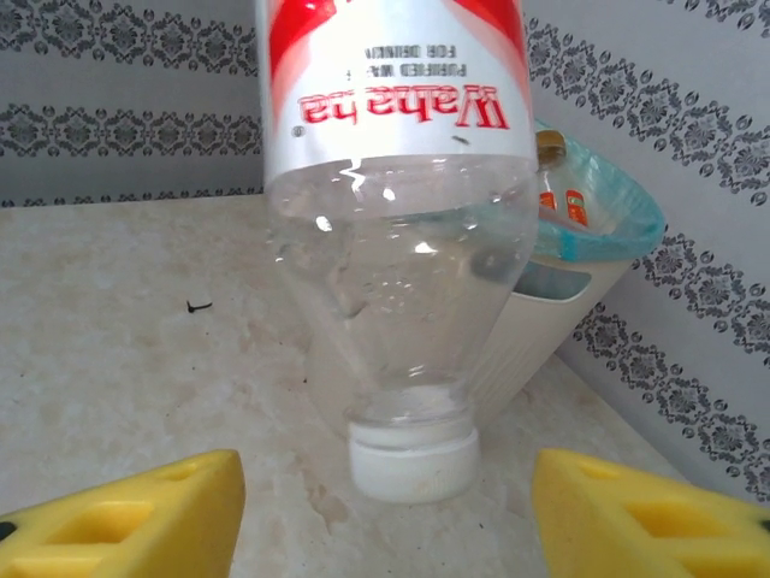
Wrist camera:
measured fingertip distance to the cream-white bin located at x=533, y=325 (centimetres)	27
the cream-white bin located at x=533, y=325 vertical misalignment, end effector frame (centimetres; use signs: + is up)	-10
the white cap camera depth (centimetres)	10
